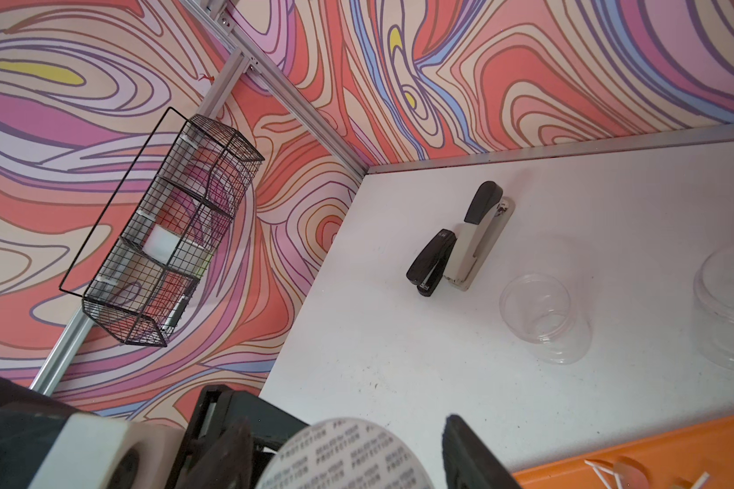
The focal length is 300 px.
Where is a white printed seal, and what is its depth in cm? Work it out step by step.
Location: (344, 475)
Endpoints: (263, 472), (426, 472)
Apparent size = 426 − 263 = 163 px
True size ≈ 4.8 cm
Depth = focal length × true size ÷ apparent size = 300 × 4.8 ÷ 163 = 8.8 cm
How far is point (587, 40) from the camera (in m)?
0.346
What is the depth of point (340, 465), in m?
0.086
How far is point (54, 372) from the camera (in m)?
0.518
